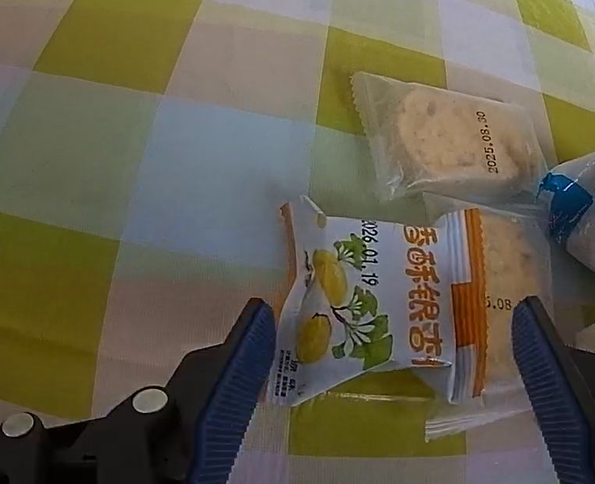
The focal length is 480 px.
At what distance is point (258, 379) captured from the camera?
109 millimetres

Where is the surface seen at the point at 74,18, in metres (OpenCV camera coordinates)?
(-0.097, -0.087, 0.168)

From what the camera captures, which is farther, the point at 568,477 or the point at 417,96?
the point at 417,96

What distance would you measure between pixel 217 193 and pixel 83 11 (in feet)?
0.337

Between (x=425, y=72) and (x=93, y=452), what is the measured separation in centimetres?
19.1

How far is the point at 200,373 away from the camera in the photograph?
93mm

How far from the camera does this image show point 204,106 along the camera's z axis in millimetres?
166

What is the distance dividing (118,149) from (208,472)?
11.3 cm

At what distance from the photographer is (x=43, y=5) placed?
16.7 cm

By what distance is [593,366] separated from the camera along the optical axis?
8.0 cm

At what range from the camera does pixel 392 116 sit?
0.162 m

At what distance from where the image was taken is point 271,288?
0.147 meters

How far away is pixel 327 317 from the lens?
121 millimetres

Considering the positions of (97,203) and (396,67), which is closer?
(97,203)

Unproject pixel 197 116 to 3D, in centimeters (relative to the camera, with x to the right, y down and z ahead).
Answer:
(-3.7, -4.3, 16.4)

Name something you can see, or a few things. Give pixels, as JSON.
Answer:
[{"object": "clear cracker packet", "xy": [448, 138]}]

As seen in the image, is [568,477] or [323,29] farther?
[323,29]

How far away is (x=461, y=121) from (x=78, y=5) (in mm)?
166
